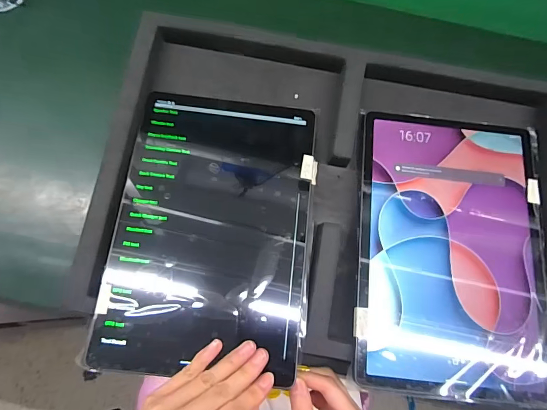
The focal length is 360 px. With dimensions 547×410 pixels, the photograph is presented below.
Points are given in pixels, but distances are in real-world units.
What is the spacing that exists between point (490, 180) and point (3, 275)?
0.48 metres

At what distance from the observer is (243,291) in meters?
0.30

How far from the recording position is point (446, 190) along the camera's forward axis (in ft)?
1.15

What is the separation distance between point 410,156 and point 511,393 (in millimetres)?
222

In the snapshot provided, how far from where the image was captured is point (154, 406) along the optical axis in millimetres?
241

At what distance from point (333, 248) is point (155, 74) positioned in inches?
9.42

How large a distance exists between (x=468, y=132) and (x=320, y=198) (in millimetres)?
168

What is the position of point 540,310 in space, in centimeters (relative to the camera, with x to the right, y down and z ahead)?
(23.7, 9.5, 31.9)

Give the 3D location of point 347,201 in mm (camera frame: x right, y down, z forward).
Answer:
(73, -3, 354)

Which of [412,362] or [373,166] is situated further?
[373,166]

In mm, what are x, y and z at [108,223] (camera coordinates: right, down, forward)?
(-142, 17, 311)

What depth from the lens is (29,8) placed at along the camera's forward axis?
1.346ft

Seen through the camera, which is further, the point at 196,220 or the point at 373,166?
the point at 373,166

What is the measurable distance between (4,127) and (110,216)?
177mm

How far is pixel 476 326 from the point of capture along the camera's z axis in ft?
1.02

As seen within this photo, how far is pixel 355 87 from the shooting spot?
0.35m

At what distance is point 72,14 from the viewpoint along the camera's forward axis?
41.7 centimetres

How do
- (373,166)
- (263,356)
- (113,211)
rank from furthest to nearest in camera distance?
(373,166) > (113,211) > (263,356)

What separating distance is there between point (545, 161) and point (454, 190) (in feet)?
0.32

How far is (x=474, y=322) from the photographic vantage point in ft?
1.02

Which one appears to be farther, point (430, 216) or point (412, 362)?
point (430, 216)

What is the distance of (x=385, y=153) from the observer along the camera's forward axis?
358mm

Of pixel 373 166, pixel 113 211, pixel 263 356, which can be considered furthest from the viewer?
pixel 373 166
